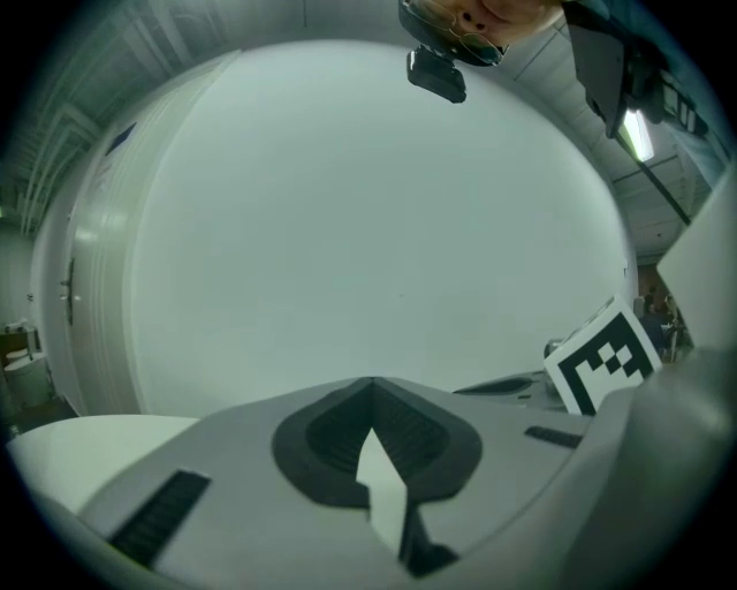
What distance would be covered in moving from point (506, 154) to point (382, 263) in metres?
0.415

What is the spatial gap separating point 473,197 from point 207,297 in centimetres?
51.3

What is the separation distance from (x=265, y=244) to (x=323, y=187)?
0.428ft

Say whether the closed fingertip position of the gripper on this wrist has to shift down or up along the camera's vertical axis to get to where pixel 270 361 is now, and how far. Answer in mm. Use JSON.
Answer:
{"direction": "down", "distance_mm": 59}

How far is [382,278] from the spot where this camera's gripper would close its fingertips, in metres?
0.178

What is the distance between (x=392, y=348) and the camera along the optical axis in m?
0.280

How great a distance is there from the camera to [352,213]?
258mm

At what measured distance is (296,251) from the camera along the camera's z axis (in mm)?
252

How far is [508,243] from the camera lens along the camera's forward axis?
0.945 ft

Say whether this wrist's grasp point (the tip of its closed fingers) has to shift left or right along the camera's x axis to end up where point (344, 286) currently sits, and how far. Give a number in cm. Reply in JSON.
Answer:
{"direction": "left", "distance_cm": 4.5}

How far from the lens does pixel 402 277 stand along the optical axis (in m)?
0.273

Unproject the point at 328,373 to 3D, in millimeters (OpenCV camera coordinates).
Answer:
(-67, 134, 269)

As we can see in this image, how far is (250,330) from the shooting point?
0.247 meters

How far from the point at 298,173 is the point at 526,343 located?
22.87 inches

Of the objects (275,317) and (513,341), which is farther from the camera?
(513,341)

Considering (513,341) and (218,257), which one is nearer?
(218,257)

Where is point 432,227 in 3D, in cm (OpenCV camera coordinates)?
(10.6, -11.1, 27.2)

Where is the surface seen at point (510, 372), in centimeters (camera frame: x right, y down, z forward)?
(32.7, 18.4, 31.6)

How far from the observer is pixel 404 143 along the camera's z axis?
0.261 m

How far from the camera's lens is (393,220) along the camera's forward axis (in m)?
0.265

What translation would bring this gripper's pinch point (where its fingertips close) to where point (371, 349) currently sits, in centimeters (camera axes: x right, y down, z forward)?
(-0.5, 3.9, 16.5)

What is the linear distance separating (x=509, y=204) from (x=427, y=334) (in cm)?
32.5

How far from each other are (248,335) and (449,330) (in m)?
0.343

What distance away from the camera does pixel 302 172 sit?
0.808 ft
